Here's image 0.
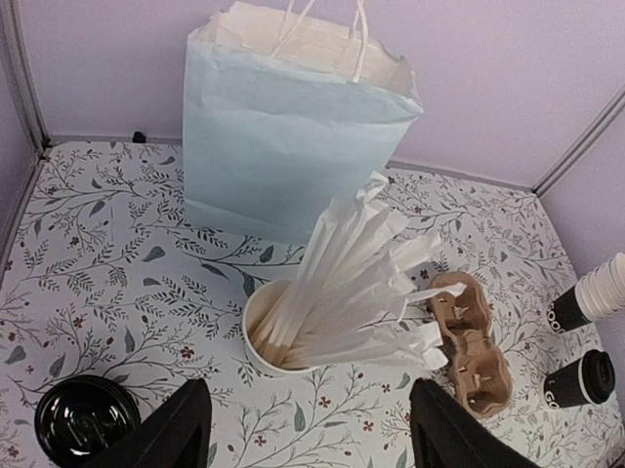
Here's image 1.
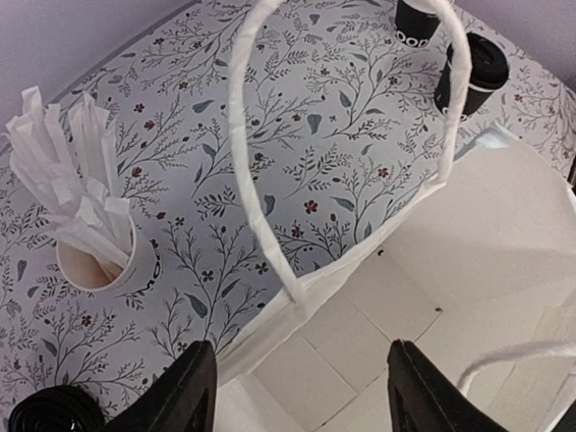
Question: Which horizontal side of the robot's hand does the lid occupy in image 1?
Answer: right

